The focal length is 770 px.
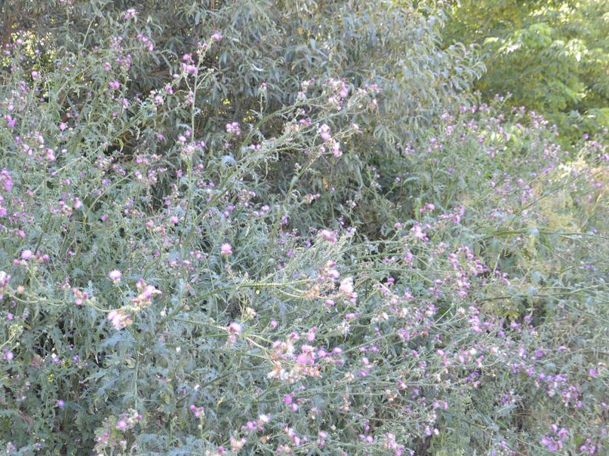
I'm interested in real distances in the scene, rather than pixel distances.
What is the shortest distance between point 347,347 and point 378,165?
2852 mm

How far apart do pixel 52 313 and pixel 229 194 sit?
1.55 m

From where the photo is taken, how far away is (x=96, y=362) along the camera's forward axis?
2637 millimetres

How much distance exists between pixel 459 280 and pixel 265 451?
4.75 ft

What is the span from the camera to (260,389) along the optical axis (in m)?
2.64

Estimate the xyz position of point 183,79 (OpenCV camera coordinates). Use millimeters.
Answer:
(-782, -953, 4966)

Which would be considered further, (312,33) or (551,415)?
(312,33)

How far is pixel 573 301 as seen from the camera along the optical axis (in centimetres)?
428

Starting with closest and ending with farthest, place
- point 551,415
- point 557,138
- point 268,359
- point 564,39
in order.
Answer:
1. point 268,359
2. point 551,415
3. point 557,138
4. point 564,39

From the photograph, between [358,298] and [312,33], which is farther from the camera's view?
[312,33]

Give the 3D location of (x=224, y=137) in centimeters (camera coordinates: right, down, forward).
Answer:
(-49, -56, 476)

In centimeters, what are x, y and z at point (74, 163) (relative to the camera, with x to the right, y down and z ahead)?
(-91, -26, 303)

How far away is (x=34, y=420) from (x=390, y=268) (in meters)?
1.64

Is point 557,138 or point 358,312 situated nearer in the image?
point 358,312

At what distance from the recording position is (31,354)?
8.09ft

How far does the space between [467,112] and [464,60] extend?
114cm

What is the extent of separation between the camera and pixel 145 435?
223cm

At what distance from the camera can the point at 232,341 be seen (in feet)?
7.03

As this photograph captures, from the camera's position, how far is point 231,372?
2504 mm

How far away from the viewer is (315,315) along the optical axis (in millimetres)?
2996

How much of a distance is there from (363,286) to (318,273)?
3.29 feet

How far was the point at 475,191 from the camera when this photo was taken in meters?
5.61

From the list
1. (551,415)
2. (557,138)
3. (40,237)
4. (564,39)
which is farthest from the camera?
(564,39)
